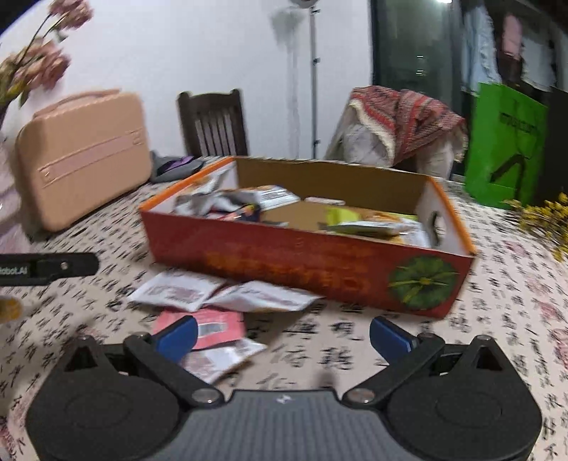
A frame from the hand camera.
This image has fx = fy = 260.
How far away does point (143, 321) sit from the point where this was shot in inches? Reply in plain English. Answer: The camera sees point (143, 321) at a depth of 8.5 inches.
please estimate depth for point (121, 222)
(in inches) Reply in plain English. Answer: The photo places point (121, 222) at a depth of 15.8 inches.
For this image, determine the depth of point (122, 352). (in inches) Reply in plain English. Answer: Measured from the camera, point (122, 352) is 3.0 inches away.
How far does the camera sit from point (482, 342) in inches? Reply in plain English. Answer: From the lens, point (482, 342) is about 2.8 inches away.
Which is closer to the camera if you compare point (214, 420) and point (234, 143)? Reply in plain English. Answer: For point (214, 420) versus point (234, 143), closer to the camera is point (214, 420).
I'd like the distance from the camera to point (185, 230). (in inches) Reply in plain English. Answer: Point (185, 230) appears at a camera distance of 9.5 inches.
